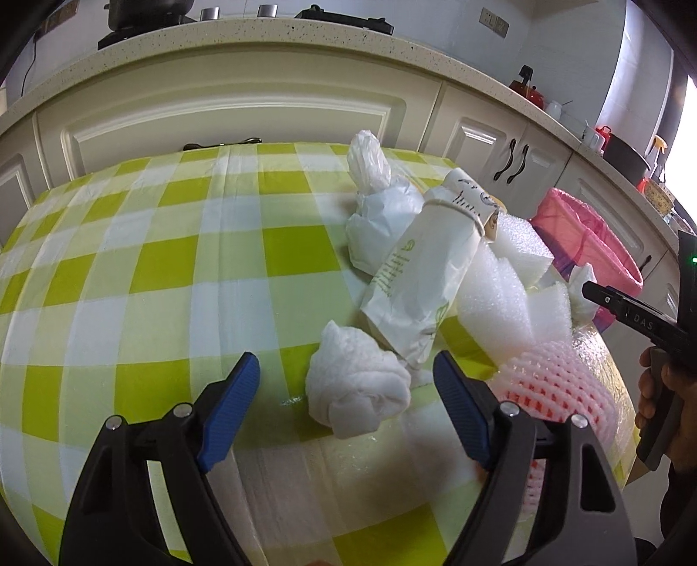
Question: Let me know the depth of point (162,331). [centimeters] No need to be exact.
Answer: about 14 cm

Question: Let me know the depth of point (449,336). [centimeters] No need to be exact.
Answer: about 19 cm

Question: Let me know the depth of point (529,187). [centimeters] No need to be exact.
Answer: about 65 cm

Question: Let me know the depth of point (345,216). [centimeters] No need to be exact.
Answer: about 26 cm

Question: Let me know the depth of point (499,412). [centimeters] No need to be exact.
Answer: about 7 cm

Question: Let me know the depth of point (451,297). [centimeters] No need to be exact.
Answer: about 13 cm

